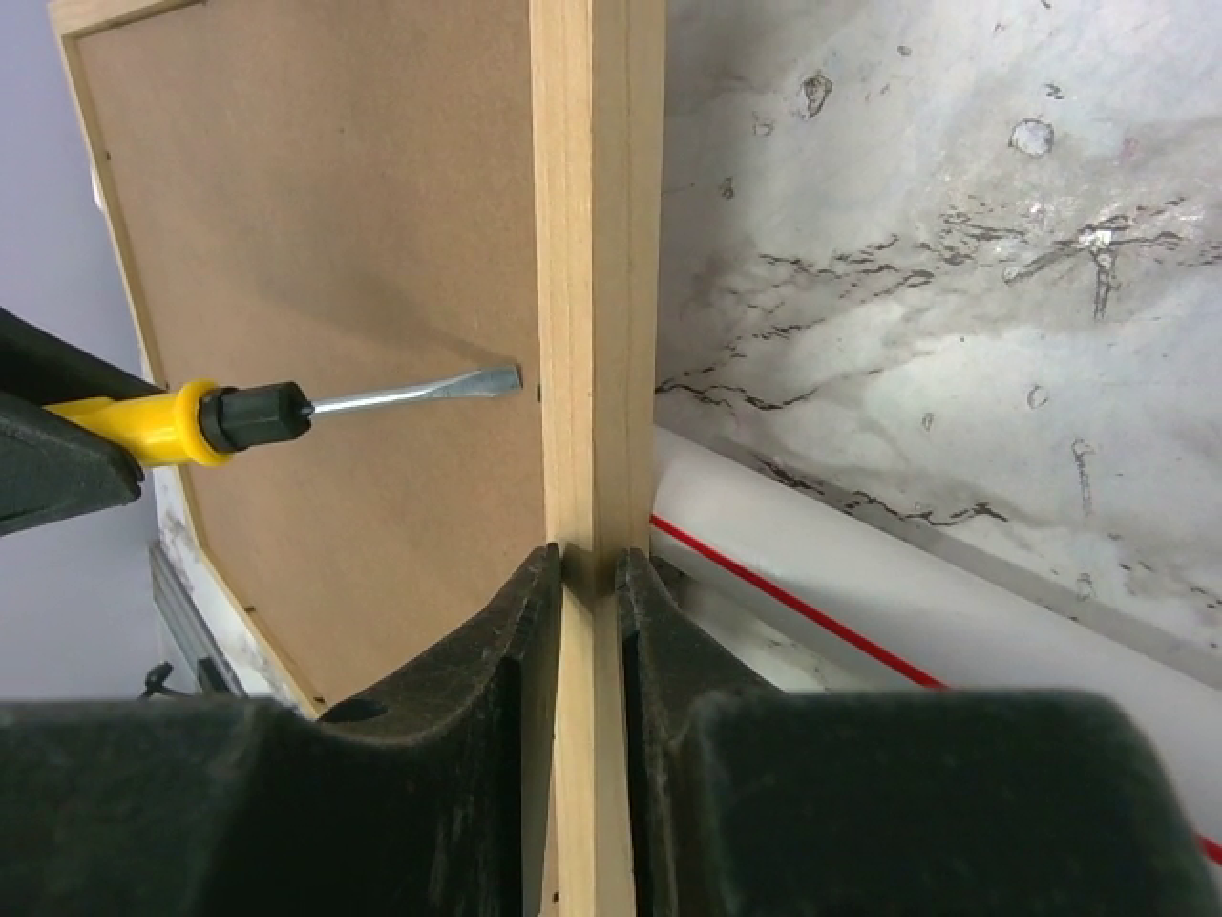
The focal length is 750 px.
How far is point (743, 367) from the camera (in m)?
0.161
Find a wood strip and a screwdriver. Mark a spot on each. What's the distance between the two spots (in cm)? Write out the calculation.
Wood strip: at (596, 48), depth: about 11.0 cm
Screwdriver: at (205, 421), depth: about 15.5 cm
Gap in the image plane: about 9.8 cm
Depth gap = 15.5 - 11.0 = 4.5 cm
Total distance = sqrt(gap in the image plane^2 + depth gap^2) = sqrt(9.8^2 + 4.5^2) = 10.8 cm
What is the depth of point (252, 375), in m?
0.300
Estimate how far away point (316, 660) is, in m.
0.351
